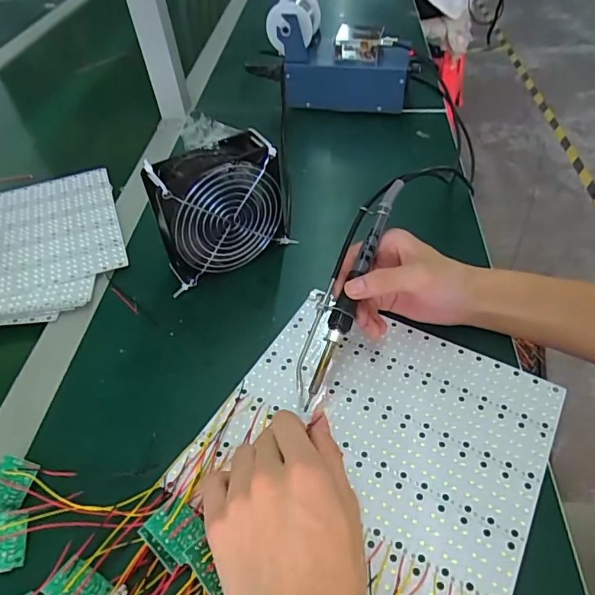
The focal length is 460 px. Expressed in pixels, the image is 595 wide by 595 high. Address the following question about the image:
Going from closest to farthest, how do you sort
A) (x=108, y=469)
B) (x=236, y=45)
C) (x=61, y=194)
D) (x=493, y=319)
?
1. (x=108, y=469)
2. (x=493, y=319)
3. (x=61, y=194)
4. (x=236, y=45)

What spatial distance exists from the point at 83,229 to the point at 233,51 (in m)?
0.491

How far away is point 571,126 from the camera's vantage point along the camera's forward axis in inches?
95.09

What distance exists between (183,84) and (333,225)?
0.364 m

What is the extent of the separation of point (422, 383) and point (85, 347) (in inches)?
11.83

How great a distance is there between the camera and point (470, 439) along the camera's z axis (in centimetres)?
35.1

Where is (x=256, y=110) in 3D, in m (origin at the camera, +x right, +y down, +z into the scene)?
(-0.064, -0.292, 0.743)

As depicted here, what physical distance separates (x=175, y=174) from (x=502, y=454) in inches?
14.00

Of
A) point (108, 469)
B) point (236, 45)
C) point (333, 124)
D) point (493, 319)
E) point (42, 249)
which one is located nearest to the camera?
point (108, 469)

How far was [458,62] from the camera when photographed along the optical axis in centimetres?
239.8

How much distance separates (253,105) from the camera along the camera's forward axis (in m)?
0.745

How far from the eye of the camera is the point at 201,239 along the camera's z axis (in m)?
0.449

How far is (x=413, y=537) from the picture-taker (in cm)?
30.3

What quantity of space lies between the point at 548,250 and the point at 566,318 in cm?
149.7

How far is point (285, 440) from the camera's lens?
290 mm

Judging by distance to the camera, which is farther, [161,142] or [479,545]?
[161,142]

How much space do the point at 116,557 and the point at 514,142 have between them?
2488 millimetres

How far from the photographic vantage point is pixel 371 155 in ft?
2.244

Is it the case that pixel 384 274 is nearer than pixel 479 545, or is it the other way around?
pixel 479 545

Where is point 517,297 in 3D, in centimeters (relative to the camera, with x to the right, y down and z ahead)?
(18.9, 0.0, 39.3)

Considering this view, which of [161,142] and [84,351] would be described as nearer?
[84,351]

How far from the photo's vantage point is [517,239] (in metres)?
1.748

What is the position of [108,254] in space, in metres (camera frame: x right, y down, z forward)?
(-0.203, -0.046, 0.508)
